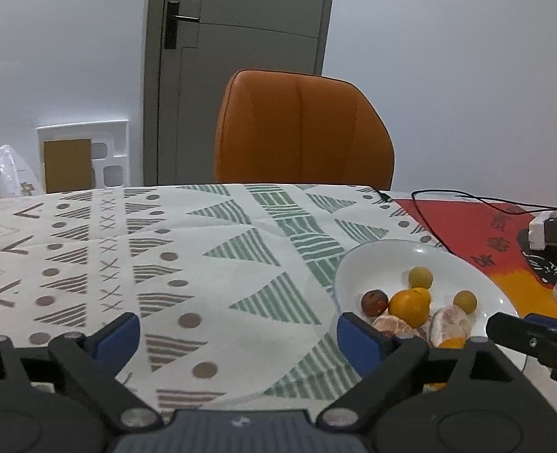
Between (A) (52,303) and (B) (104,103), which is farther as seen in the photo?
(B) (104,103)

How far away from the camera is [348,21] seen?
4.641 ft

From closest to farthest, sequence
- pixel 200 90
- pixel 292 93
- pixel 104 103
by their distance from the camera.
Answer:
pixel 292 93, pixel 104 103, pixel 200 90

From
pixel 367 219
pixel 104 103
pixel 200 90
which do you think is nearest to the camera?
pixel 367 219

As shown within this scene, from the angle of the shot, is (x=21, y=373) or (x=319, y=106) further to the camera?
(x=319, y=106)

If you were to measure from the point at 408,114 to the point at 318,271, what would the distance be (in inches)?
41.09

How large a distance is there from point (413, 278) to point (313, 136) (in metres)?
0.561

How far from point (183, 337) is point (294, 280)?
0.430 feet

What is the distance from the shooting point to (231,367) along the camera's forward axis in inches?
9.58

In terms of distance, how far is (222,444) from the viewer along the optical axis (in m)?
0.051

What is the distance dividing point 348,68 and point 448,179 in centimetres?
77.1

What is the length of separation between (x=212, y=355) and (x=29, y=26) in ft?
5.535

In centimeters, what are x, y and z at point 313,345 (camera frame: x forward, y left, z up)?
(27.5, -3.0, -9.8)

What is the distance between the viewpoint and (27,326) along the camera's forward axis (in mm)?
221

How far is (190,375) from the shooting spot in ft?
0.757

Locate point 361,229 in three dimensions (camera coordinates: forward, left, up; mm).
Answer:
(463, -114, -4)

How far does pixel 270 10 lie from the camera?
1.452m

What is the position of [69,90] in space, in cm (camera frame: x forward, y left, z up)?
(130.4, 95.8, 65.2)

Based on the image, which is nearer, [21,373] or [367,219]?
[21,373]

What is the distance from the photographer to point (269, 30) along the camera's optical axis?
1.507m

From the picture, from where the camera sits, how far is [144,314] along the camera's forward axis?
262mm

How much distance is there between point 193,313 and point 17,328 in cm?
15.7

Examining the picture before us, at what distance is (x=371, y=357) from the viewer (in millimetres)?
111
